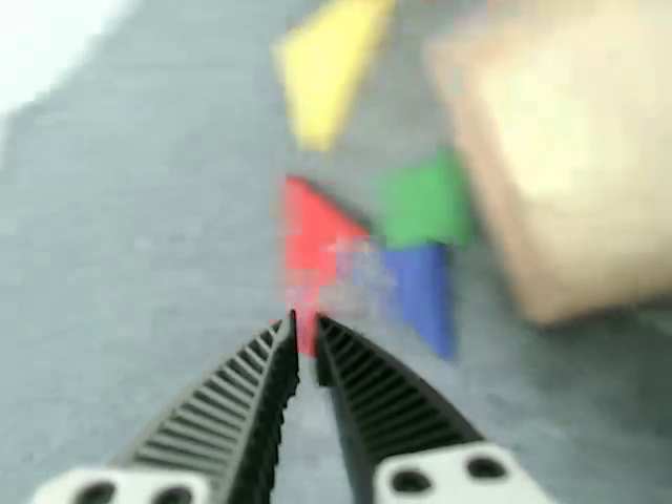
* **the red triangle at column 314, row 236 camera distance:** 0.230 metres
* **the spot at pixel column 152, row 51 depth from viewpoint:** 0.349 metres
* **distance camera to the spot at pixel column 137, row 405:** 0.270 metres
